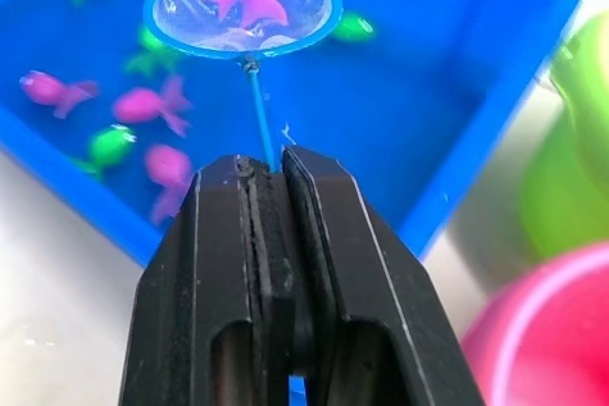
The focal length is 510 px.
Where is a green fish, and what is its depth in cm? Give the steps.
Position in the image: (109, 145)
Opposite edges: (92, 138), (121, 160)
Apparent size = √((121 − 92)² + (160 − 138)²) = 36 px
Real size ≈ 1.7 cm
Depth = focal length × real size / apparent size = 510 × 1.7 / 36 = 24.1 cm
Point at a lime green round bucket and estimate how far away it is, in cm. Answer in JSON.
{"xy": [586, 183], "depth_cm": 17.4}
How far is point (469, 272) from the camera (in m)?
0.21
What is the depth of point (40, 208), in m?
0.25
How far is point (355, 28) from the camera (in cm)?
26.4
